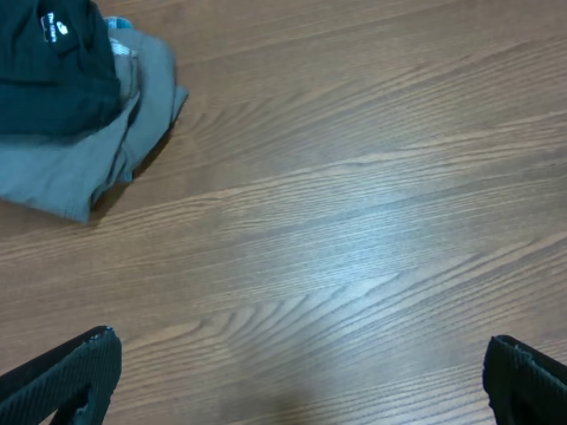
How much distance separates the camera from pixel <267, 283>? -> Close to 48.5 centimeters.
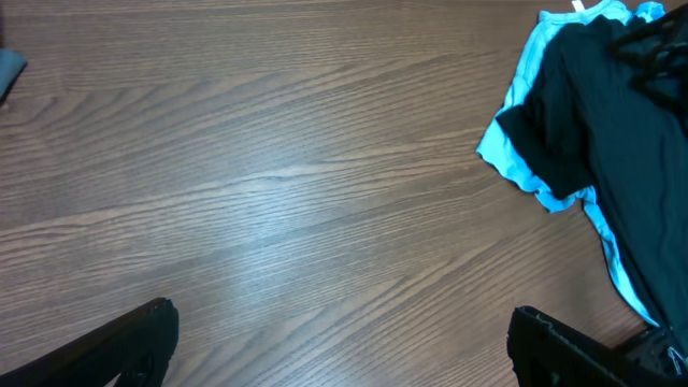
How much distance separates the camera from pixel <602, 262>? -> Close to 54.3 centimeters.
